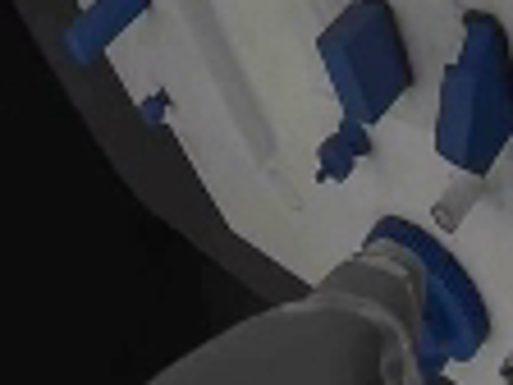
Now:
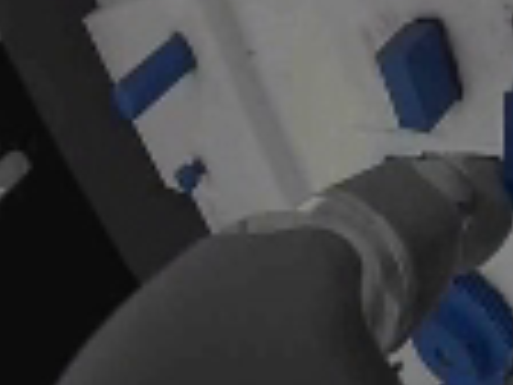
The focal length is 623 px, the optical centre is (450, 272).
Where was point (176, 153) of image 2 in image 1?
[142, 82]
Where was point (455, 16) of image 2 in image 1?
[404, 2]
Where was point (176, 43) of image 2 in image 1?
out of view
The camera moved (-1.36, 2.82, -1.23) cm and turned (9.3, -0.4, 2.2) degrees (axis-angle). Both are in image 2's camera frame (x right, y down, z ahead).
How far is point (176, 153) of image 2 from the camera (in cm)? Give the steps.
In image 1: (142, 82)
Lens distortion: too large to triangulate
Depth by eye ≈ 33.8 cm
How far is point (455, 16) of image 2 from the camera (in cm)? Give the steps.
In image 1: (404, 2)
Lens distortion: too large to triangulate
Depth by eye ≈ 16.6 cm
